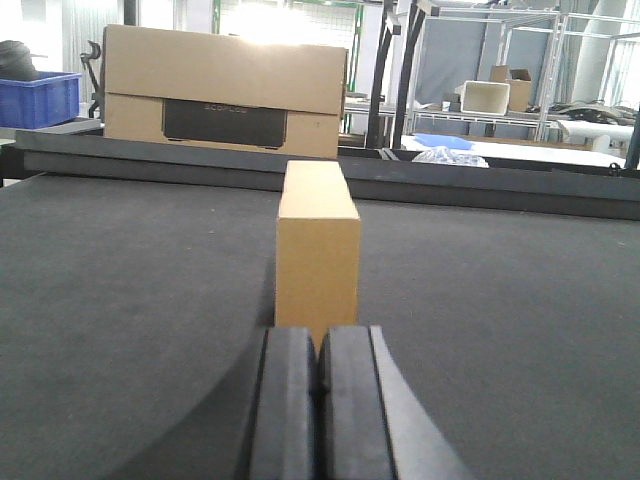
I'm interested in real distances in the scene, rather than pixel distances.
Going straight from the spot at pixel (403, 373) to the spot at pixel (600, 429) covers 15.2 cm.
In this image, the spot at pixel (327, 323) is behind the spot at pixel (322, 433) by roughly 25.2 cm.
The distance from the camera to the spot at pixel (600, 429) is 37.9 cm.
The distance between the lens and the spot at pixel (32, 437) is 31.9 cm.
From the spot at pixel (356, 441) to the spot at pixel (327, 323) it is 25.6 cm.
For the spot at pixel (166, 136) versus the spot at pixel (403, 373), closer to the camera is the spot at pixel (403, 373).
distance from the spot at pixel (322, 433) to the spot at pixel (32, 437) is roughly 31.3 cm
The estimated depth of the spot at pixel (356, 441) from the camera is 8.3 cm.
